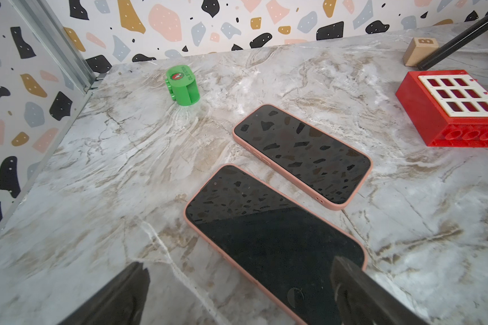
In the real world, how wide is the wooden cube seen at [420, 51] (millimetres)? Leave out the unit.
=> 31
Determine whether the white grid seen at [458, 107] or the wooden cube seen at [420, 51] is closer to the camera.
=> white grid
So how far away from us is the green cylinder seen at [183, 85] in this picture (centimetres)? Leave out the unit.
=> 27.4
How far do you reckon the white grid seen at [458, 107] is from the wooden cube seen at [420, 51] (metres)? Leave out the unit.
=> 0.147
